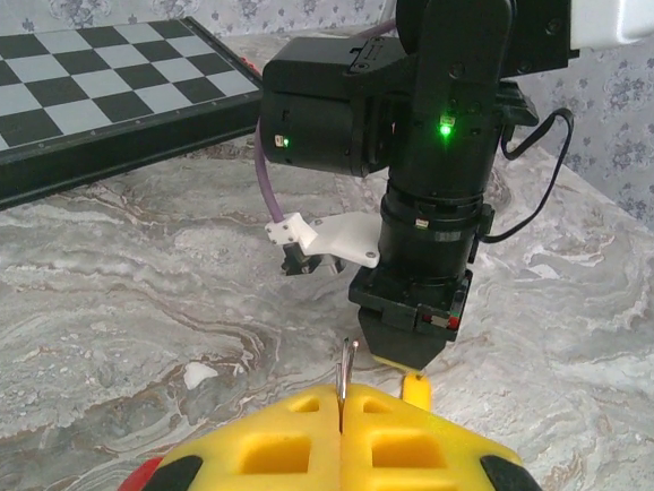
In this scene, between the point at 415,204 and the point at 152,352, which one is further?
the point at 152,352

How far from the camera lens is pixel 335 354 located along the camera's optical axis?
340mm

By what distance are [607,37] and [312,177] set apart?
32.6 cm

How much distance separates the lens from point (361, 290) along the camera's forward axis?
26.4 centimetres

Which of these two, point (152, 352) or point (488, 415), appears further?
point (488, 415)

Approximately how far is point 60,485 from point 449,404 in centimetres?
25.7

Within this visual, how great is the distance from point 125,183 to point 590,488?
447mm

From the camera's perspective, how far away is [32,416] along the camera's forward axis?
261 millimetres

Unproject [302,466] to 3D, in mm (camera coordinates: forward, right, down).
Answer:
(72, -4, 36)

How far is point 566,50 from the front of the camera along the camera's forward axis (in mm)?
173

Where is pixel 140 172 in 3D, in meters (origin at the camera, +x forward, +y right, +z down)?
(0.410, -0.172, -0.067)

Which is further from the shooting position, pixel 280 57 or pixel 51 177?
pixel 51 177

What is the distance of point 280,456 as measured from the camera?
0.240ft

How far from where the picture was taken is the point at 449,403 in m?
0.337

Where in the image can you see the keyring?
(346, 376)

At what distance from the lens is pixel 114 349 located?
0.982 feet

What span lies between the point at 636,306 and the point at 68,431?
0.529m

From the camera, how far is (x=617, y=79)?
2.045 ft
